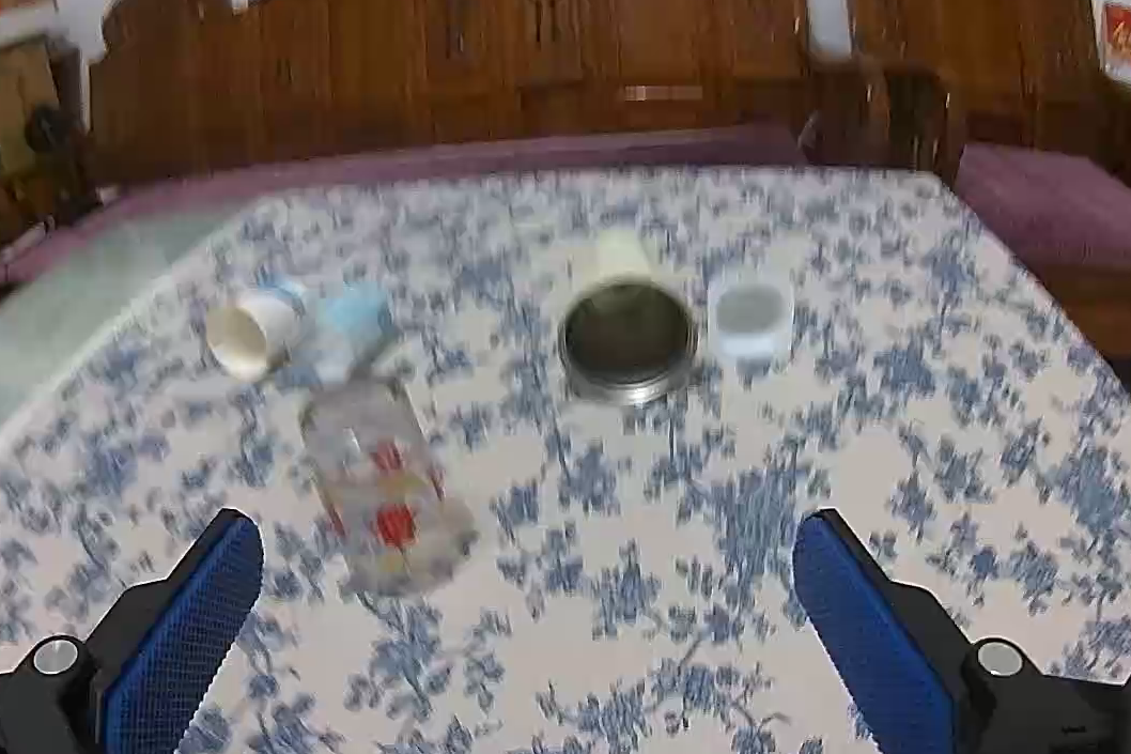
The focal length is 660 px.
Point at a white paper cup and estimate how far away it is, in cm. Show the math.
Position in the image: (254, 331)
Edge pixels: (245, 294), (275, 367)
Span in pixels = √((275 − 245)² + (367 − 294)²) = 79 px
Actual span ≈ 6.4 cm
Depth = focal length × actual span / span in pixels = 660 × 6.4 / 79 = 53.5 cm
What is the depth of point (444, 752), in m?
0.24
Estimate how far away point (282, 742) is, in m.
0.25
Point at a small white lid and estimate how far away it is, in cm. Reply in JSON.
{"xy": [747, 306], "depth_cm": 45.3}
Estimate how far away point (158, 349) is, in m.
0.59
